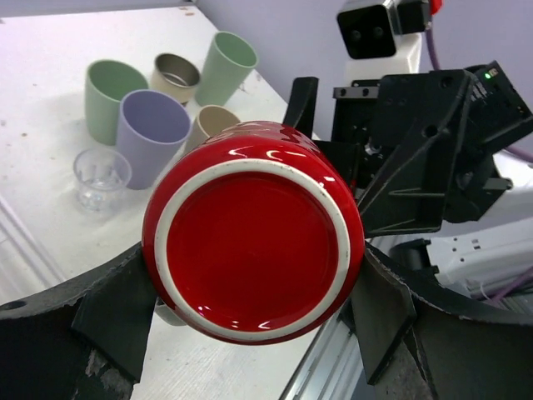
Operator: A helper must lay a rope straight from the camera to one object. Which requires the longest rope, the lavender cup @ <154, 122> or the red mug?
Robot: the lavender cup
Operator: Were this image turned on its side counterclockwise, would the green cup @ <110, 79> be shown below or above the red mug?
Robot: below
Operator: Sweeping a sheet leftward across the whole view, which ends up covered last: the green cup @ <110, 79> or the red mug?
Robot: the green cup
Operator: A graduated filter darkens the photo progressively toward its top edge. Which of the green cup @ <110, 79> or the red mug gets darkened more?
Robot: the green cup
Operator: If the camera swivels sideways, in which direction, left or right, is the lavender cup @ <154, 122> lost before it is ever centred?
Robot: right
